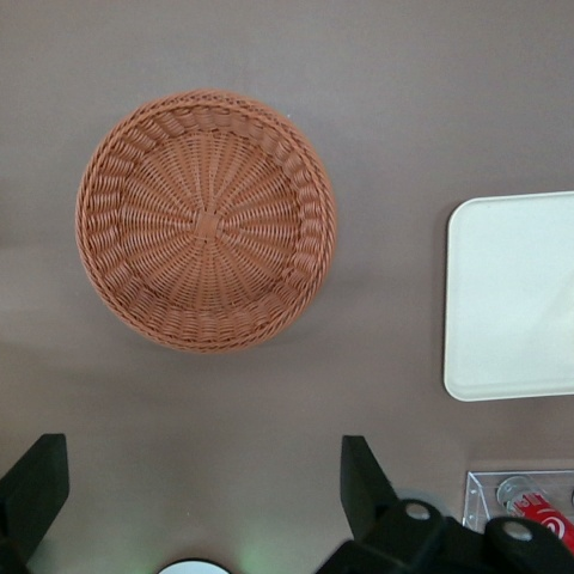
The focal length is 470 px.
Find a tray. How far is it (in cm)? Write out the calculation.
Position in the image: (519, 250)
Opposite edges: (532, 195), (532, 396)
Size in the image = 396 − 195 = 201 px
True size ≈ 26.6 cm
Distance from the camera = focal length × true size ÷ size in the image = 470 × 26.6 ÷ 201 = 62.2 cm
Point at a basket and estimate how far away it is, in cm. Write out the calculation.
Position in the image: (206, 203)
Opposite edges: (114, 128), (299, 313)
Size in the image = √((299 − 114)² + (313 − 128)²) = 262 px
True size ≈ 28.9 cm
Distance from the camera = focal length × true size ÷ size in the image = 470 × 28.9 ÷ 262 = 51.8 cm
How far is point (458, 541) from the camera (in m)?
0.10
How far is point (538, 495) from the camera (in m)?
0.61
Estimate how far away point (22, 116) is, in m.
0.55
